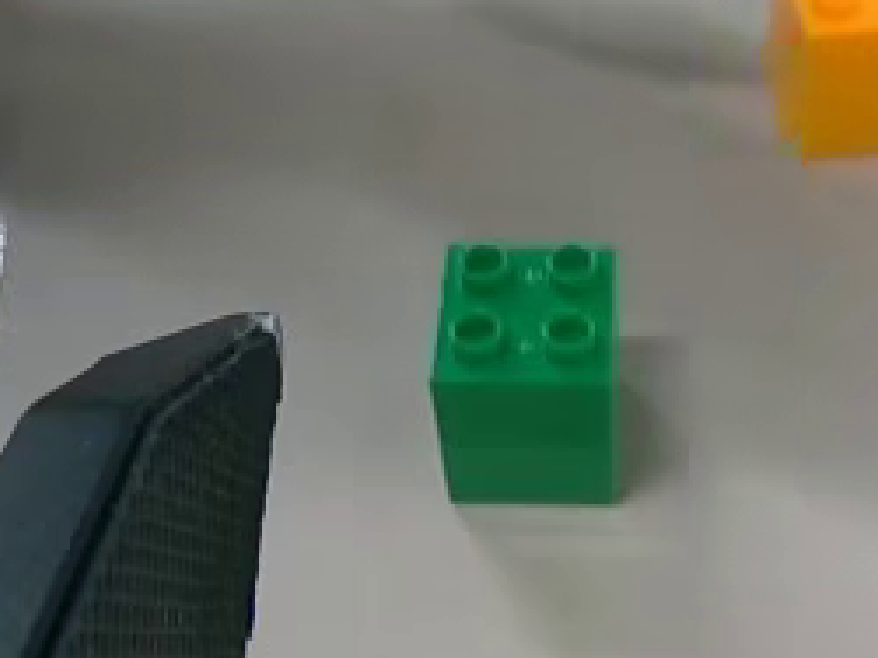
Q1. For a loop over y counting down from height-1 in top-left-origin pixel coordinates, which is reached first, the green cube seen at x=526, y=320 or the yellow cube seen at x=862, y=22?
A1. The green cube.

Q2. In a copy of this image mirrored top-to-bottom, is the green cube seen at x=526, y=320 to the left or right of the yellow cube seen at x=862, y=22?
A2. Left.

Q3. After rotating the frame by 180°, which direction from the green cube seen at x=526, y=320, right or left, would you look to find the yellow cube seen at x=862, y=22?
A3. Left.

